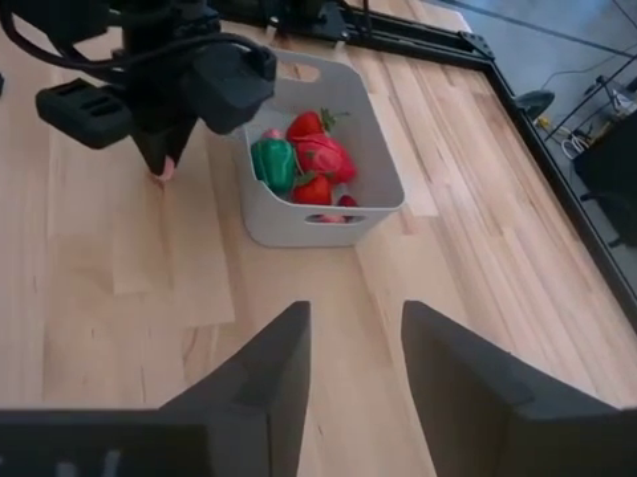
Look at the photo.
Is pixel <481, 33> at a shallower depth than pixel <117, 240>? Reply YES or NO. NO
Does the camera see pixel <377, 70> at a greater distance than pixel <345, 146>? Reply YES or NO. YES
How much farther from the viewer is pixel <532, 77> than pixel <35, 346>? The gap is 258.2 cm.
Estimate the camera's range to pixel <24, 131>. About 37.7 cm.
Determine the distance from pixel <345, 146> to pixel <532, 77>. Somewhere around 295.4 cm.
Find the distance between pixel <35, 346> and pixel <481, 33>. Estimated: 331.0 cm.
